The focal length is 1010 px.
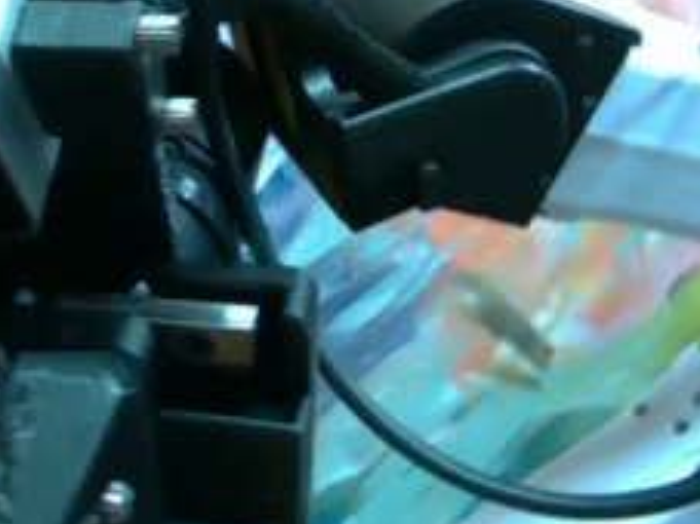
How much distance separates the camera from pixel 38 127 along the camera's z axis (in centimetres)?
13.7

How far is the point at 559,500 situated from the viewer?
0.376 metres

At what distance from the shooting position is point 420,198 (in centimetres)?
24.7

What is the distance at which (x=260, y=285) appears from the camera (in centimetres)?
17.4

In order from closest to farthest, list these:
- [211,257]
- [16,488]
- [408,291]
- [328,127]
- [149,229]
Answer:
[16,488] < [149,229] < [211,257] < [328,127] < [408,291]

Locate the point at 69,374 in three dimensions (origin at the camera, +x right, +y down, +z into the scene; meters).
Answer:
(-0.044, 0.018, 0.153)

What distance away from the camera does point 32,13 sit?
13.2 cm

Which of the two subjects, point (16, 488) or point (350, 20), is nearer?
point (16, 488)

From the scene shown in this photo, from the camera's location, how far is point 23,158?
0.443 ft

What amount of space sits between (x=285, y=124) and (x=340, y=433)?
995mm

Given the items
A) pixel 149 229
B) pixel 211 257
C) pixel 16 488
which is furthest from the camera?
pixel 211 257

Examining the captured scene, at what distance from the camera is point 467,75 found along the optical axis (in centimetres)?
23.6

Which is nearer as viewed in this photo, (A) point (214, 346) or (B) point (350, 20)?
(A) point (214, 346)

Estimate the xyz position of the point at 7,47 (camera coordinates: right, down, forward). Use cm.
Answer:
(-4.5, -2.9, 12.7)

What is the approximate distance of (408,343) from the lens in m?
1.202

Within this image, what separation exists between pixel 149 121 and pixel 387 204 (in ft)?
0.361

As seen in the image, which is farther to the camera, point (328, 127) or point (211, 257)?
point (328, 127)

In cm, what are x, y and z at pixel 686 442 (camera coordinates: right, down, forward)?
(12.2, 6.8, 41.4)

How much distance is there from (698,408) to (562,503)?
0.076 meters

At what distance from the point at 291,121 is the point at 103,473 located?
12.5 cm

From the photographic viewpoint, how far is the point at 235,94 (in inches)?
9.74

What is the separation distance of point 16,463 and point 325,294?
0.954 metres

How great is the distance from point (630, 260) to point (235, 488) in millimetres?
1182
